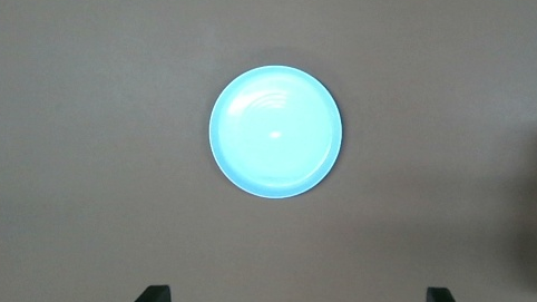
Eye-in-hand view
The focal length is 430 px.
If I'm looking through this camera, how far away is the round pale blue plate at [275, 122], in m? 0.613
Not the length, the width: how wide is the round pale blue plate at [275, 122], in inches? 7.3
